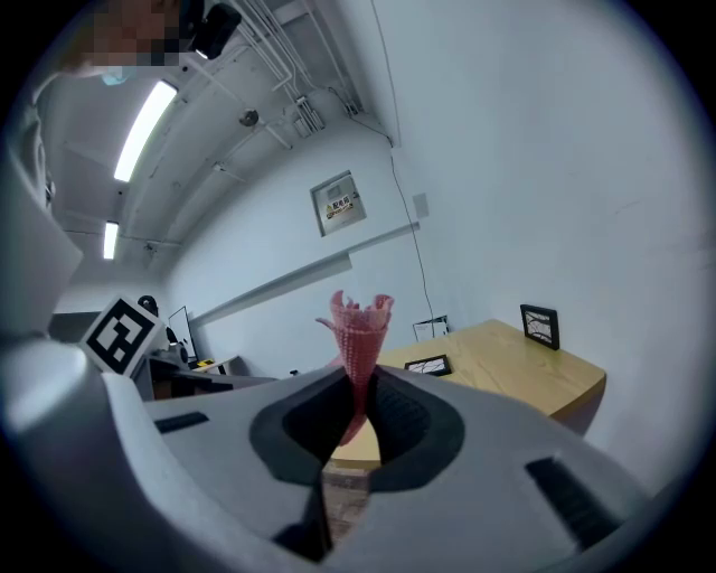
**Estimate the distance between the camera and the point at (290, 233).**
about 1.63 m

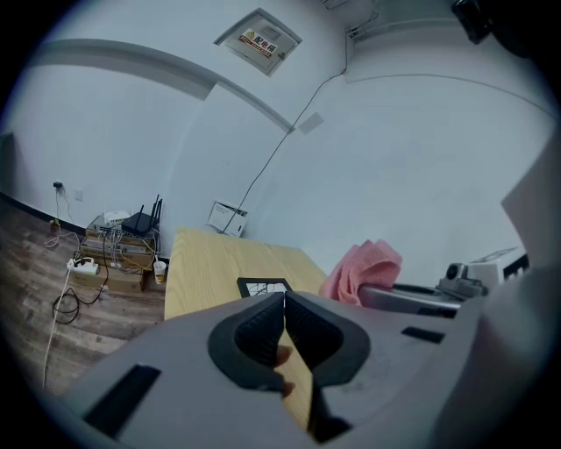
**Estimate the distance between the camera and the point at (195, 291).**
about 0.22 m

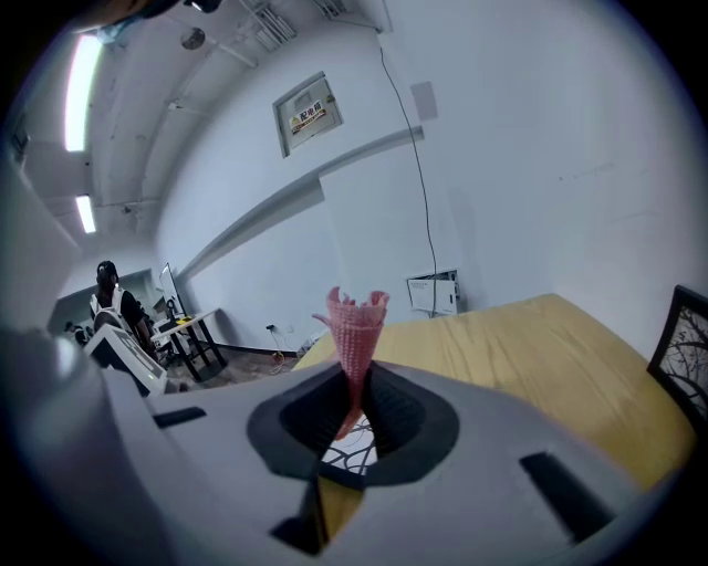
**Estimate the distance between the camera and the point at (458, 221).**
about 0.73 m

